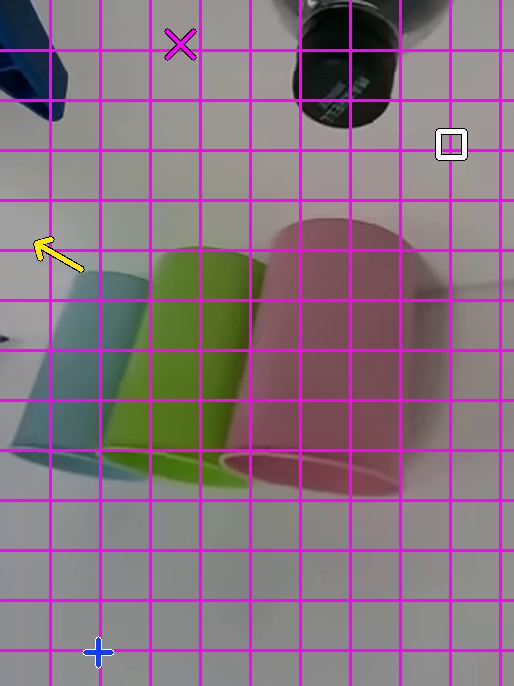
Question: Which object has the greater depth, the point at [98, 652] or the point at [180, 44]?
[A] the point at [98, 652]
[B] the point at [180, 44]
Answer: A

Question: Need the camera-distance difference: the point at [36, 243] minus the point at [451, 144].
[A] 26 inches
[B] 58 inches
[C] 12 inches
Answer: C

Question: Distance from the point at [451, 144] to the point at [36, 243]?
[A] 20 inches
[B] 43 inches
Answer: A

